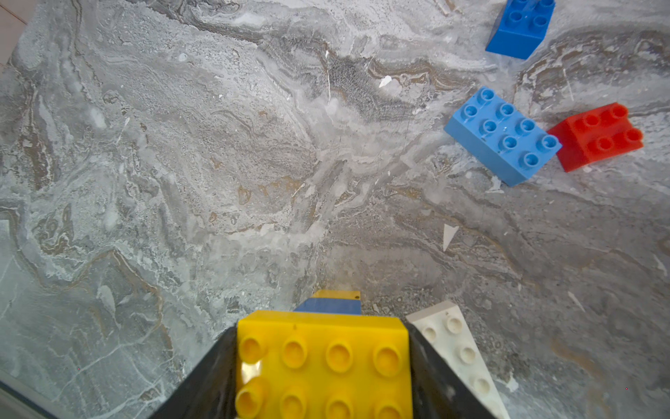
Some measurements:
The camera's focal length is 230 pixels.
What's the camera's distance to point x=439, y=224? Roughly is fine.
7 in

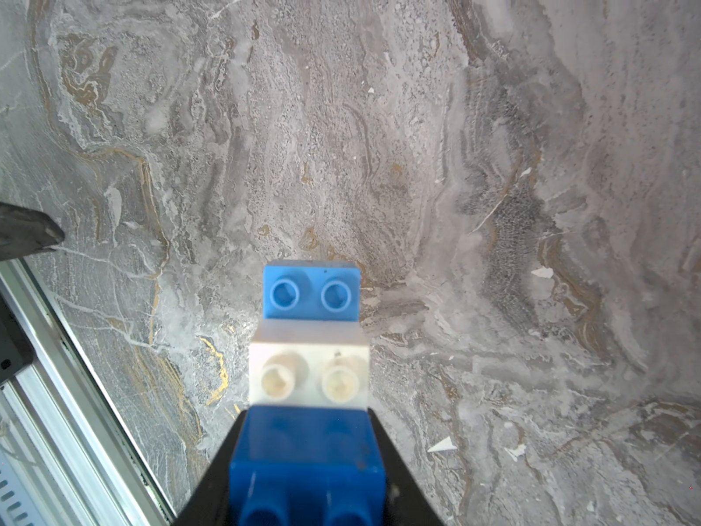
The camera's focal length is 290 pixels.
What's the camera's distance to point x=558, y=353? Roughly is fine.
9 in

